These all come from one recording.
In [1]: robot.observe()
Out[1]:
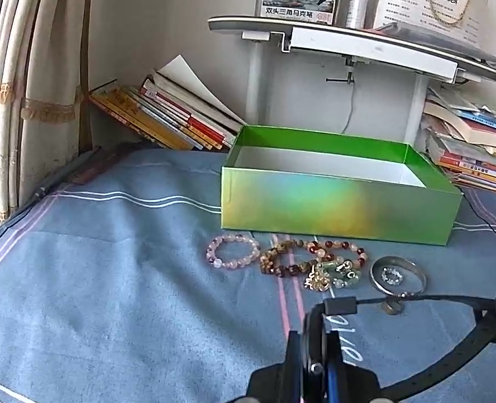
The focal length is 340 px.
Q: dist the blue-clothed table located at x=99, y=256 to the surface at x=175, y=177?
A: 209 millimetres
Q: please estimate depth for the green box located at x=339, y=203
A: 359 millimetres
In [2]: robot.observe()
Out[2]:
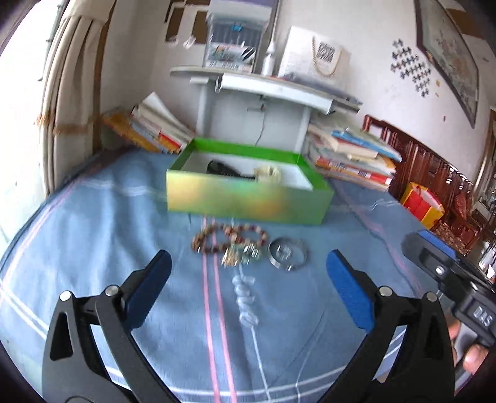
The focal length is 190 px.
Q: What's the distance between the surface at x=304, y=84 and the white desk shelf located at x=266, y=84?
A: 125 millimetres
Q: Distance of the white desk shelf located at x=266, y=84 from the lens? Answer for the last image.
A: 332 millimetres
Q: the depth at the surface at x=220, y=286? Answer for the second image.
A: 202 millimetres
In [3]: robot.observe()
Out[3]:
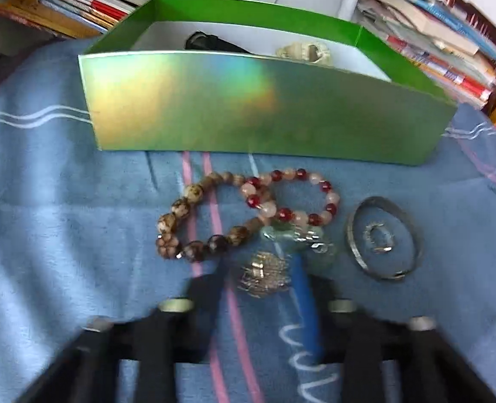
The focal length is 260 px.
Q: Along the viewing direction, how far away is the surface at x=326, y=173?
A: 183 millimetres
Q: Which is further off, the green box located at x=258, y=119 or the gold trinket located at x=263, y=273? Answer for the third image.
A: The green box
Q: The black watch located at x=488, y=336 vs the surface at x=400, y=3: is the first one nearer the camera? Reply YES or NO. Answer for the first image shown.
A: YES
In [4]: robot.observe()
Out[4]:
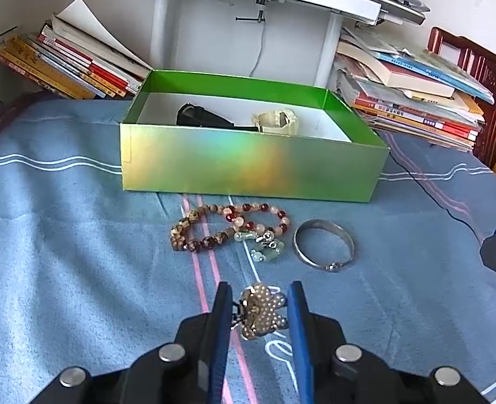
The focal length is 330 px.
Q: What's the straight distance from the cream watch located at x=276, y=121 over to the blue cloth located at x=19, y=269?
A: 391 millimetres
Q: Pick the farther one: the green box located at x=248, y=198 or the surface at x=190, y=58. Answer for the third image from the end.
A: The surface at x=190, y=58
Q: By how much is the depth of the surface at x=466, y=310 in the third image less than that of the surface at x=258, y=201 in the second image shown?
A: 172 millimetres
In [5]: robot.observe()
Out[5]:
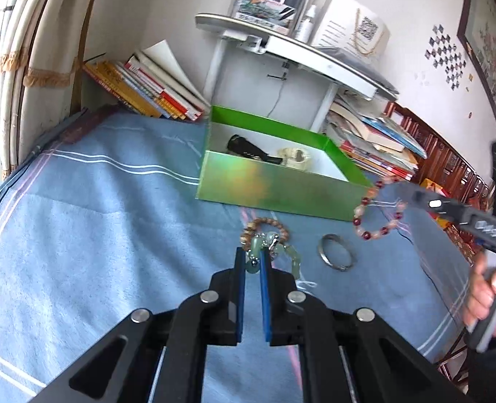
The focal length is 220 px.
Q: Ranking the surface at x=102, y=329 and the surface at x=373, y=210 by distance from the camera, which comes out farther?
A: The surface at x=373, y=210
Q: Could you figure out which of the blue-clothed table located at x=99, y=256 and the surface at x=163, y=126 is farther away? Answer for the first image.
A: The surface at x=163, y=126
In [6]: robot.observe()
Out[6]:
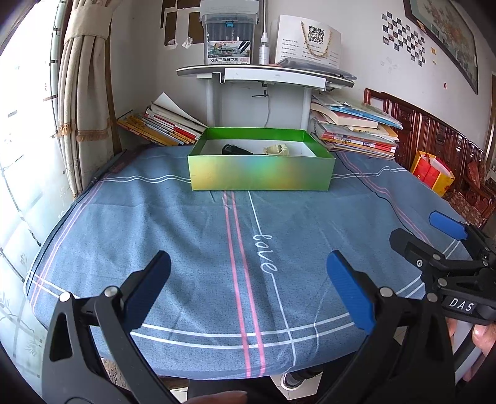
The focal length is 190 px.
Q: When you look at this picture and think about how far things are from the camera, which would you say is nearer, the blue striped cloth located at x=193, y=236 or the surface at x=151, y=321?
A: The surface at x=151, y=321
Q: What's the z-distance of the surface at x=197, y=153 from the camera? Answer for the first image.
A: 606 millimetres
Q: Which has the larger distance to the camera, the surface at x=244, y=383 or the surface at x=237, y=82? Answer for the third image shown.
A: The surface at x=237, y=82
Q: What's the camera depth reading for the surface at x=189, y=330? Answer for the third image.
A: 74 millimetres
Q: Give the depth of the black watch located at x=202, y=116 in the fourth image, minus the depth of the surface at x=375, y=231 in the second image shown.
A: 96 millimetres
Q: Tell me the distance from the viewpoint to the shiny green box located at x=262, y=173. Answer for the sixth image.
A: 342 millimetres
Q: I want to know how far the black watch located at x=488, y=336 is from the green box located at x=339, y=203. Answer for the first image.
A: 272 millimetres
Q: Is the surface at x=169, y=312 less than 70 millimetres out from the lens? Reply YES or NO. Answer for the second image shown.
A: NO
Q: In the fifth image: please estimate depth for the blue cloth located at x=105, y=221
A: 211 millimetres
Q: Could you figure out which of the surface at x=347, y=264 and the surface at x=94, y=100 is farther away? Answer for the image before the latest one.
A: The surface at x=94, y=100
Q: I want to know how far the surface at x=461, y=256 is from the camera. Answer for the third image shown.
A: 154 millimetres
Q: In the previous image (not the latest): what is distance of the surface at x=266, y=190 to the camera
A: 292 millimetres
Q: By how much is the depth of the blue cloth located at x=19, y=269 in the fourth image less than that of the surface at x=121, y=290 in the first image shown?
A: 75 millimetres
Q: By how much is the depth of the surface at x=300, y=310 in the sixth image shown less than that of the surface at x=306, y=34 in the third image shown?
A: 110 millimetres
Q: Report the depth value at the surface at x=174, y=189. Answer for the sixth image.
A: 359 millimetres
